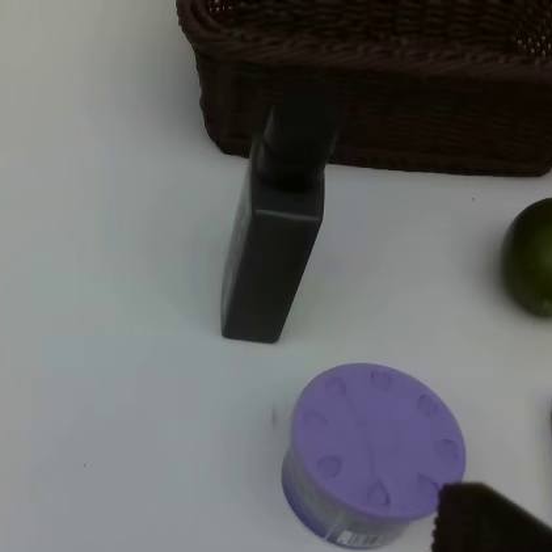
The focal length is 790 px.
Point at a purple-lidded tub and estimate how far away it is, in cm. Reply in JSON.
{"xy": [374, 453], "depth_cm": 34.7}
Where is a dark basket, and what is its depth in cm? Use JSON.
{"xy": [394, 92], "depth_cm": 46.2}
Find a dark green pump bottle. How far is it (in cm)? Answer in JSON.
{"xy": [274, 251], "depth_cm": 37.4}
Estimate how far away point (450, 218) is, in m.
0.52
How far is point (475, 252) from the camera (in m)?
0.50
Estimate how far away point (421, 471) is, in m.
0.34
